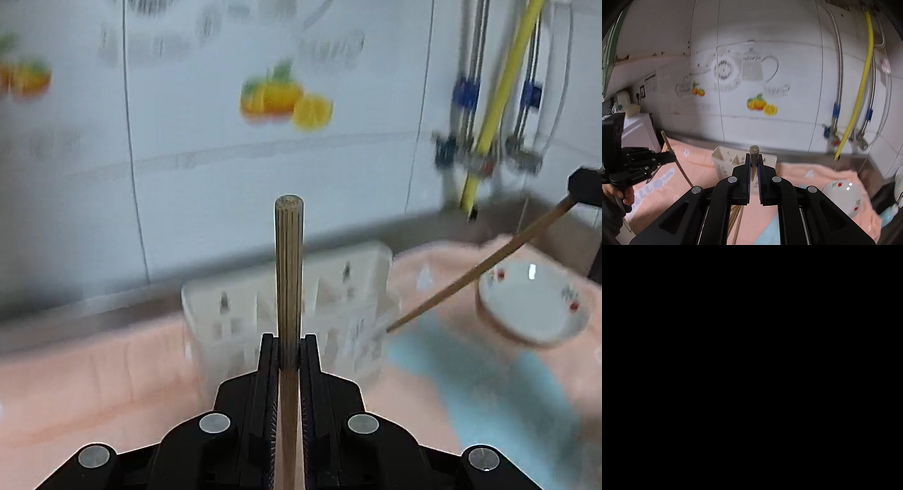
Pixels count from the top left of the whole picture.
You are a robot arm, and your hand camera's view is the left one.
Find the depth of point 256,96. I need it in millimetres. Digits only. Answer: 329
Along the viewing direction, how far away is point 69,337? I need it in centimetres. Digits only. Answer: 30.8
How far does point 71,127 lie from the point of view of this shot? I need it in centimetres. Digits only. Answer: 25.9
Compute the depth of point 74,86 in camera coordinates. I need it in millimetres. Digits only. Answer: 246
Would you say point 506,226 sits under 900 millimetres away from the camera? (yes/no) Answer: Yes.
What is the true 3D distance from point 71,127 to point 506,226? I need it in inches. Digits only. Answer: 25.7
